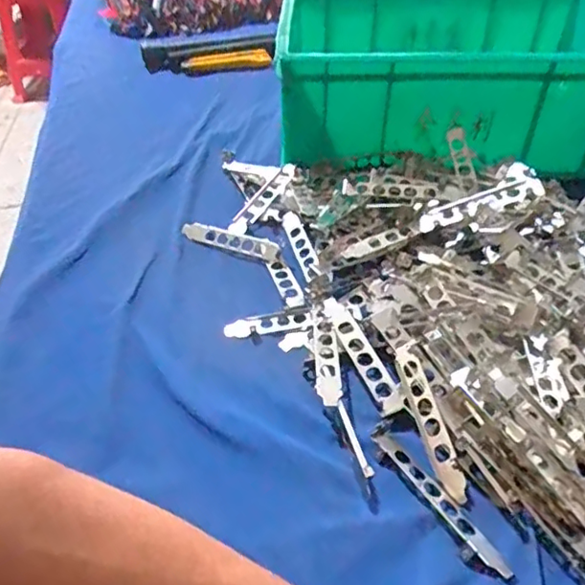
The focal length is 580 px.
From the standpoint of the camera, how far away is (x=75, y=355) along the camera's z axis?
498 mm

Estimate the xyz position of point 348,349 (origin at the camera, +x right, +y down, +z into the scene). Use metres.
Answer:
(0.047, 0.048, 0.489)

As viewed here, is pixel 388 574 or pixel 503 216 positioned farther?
pixel 503 216

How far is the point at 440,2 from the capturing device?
84.0 centimetres

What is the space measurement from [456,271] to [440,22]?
499 mm

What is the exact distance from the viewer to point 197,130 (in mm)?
811

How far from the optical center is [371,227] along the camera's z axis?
600mm

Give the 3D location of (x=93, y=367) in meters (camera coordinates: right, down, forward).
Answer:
(-0.171, 0.064, 0.490)

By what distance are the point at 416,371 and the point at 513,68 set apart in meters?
0.361

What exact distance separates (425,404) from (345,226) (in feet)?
0.736

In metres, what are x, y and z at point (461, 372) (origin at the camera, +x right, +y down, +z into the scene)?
(0.123, 0.059, 0.434)

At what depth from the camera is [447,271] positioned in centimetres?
53.7

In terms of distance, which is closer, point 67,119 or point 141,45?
point 67,119

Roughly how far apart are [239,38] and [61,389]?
30.26 inches

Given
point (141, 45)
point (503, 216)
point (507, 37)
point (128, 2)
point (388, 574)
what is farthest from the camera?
point (128, 2)

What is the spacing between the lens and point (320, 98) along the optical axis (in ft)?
2.129

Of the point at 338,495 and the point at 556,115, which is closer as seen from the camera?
the point at 338,495

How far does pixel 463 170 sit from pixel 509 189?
66 mm

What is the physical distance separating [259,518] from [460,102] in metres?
0.487

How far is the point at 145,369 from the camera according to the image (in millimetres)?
491

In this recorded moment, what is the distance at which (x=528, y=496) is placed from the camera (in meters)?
0.394

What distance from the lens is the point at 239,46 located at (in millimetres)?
1027

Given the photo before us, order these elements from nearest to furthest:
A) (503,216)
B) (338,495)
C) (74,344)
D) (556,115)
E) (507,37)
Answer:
(338,495) < (74,344) < (503,216) < (556,115) < (507,37)
